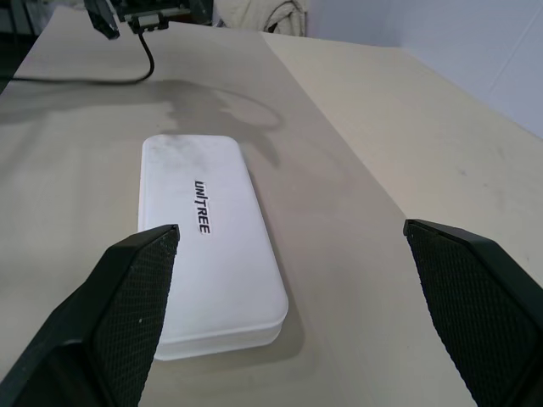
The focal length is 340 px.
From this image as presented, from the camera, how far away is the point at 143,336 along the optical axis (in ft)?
0.239

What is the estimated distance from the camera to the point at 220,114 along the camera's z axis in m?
0.389

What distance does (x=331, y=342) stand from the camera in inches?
7.81

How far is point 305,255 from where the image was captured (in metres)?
0.246

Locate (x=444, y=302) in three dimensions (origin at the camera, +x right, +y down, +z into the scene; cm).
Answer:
(4.3, 2.4, 8.1)

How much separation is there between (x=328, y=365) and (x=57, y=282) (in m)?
0.169

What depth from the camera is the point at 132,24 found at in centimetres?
28.4

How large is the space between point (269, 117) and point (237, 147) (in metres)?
0.121

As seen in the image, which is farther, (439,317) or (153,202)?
(153,202)

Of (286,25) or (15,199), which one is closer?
(15,199)

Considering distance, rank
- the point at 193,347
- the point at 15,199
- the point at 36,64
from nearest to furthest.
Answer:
the point at 193,347 → the point at 15,199 → the point at 36,64

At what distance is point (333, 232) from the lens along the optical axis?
0.893 ft

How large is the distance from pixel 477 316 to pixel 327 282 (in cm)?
16.3

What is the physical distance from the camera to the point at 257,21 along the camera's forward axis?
1.005 m

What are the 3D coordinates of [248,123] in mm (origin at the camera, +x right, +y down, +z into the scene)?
(-21, -92, 385)

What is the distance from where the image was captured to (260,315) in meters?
0.186

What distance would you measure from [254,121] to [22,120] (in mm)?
231

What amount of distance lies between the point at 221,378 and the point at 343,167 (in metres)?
0.253

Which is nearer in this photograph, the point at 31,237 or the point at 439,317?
the point at 439,317

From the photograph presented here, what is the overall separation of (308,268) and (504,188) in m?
0.320

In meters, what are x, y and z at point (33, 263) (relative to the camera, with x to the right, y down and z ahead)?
(-0.147, 0.038, 0.209)

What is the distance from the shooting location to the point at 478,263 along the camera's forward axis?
0.227 ft

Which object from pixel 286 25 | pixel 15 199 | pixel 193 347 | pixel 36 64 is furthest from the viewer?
pixel 286 25
